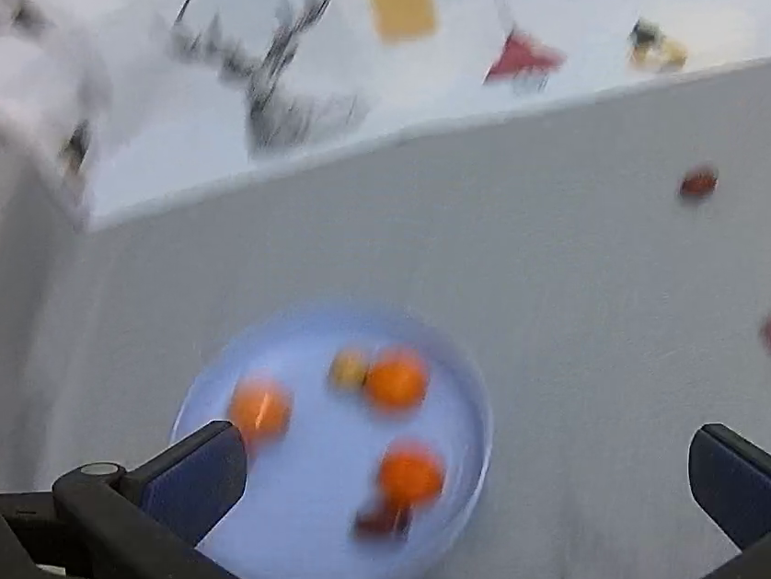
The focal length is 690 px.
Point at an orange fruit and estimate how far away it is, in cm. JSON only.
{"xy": [397, 378], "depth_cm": 41.6}
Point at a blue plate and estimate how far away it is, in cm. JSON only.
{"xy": [290, 540], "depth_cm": 36.8}
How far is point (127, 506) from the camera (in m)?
0.08
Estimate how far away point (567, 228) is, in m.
0.53
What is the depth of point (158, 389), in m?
0.45
